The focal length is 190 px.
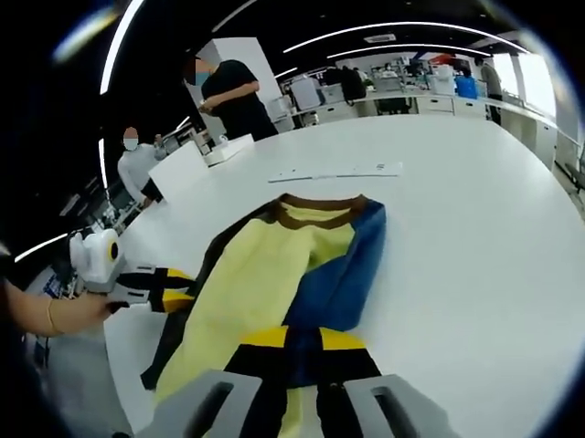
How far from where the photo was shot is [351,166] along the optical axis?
1.191ft

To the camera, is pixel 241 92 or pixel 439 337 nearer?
pixel 439 337

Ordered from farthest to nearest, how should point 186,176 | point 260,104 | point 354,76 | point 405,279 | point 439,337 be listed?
1. point 354,76
2. point 260,104
3. point 186,176
4. point 405,279
5. point 439,337

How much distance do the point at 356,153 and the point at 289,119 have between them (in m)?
2.453

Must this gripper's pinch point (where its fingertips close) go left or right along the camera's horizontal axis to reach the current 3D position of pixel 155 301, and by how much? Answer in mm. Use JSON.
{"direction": "left", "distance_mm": 199}

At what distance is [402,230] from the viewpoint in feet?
0.660

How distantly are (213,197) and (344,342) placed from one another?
55.8 centimetres

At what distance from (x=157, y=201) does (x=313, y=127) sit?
109.7cm

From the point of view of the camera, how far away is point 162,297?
0.197 metres

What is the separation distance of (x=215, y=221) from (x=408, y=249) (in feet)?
1.222

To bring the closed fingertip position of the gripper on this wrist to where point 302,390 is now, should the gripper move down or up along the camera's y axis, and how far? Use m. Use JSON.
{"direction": "down", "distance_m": 0.061}

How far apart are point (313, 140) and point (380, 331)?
2.157 ft

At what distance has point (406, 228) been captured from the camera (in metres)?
0.200

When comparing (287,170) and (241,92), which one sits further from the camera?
(241,92)

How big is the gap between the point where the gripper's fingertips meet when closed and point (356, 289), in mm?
43

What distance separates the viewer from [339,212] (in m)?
0.257

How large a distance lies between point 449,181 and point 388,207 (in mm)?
128

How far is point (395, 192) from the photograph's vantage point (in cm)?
25.7

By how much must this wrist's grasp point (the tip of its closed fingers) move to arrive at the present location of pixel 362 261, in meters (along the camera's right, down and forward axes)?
(0.044, -0.033, 0.036)

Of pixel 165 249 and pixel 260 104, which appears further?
pixel 260 104

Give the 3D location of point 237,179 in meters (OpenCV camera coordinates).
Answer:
(-0.200, -0.184, 0.579)

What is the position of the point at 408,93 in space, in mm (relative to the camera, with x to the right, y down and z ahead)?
(1196, -1583, 1440)

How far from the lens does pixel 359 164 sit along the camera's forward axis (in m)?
0.359

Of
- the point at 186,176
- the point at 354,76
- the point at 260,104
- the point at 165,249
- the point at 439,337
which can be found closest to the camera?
the point at 439,337

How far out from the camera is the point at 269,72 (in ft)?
7.573

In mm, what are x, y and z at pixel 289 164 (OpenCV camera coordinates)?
(-28, -194, 495)

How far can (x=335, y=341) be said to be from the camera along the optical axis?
8.7 cm
